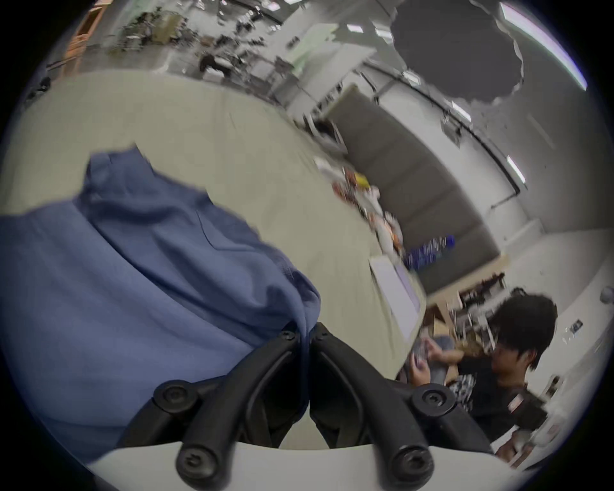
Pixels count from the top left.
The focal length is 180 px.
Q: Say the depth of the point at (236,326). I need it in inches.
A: 5.8 inches
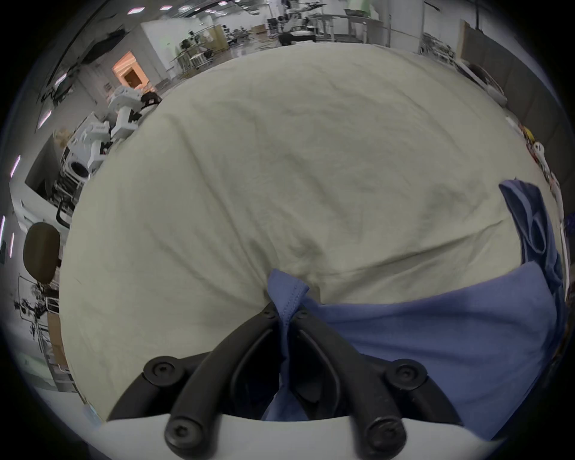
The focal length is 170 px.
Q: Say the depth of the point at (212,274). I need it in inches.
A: 4.0 inches
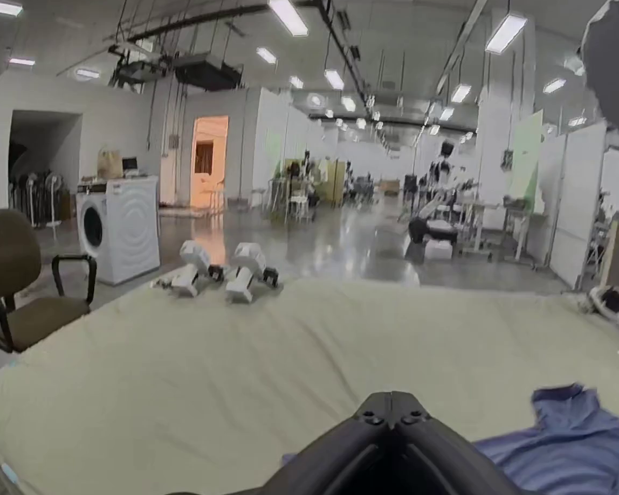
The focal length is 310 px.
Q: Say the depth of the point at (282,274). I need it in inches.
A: 50.3 inches
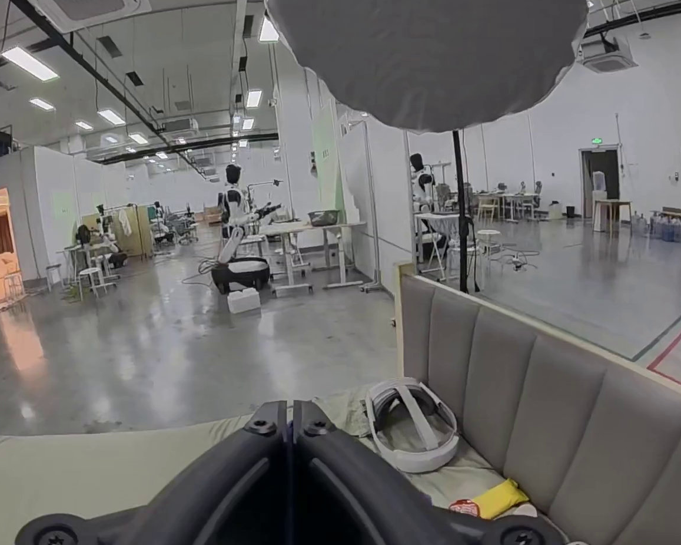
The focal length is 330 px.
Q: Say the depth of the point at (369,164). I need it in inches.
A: 131.5 inches
